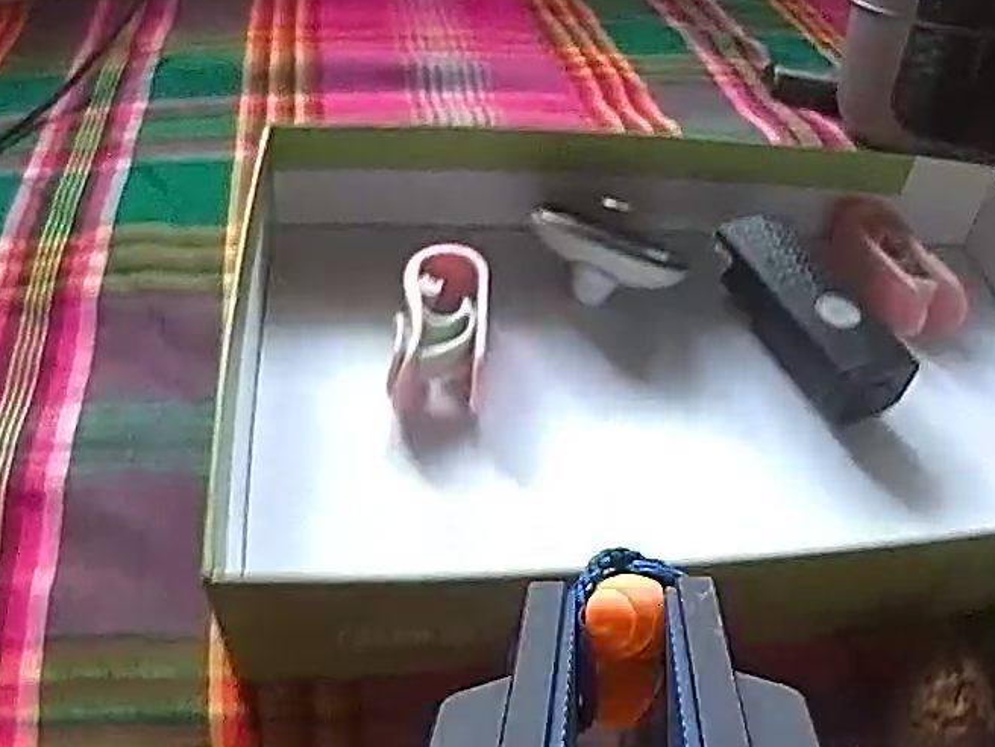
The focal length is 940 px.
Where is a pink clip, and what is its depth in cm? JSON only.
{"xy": [906, 287], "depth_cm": 27.1}
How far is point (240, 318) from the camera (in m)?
0.197
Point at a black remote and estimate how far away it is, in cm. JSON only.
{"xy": [839, 356], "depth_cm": 23.3}
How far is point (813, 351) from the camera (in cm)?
23.8
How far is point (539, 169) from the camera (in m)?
0.265
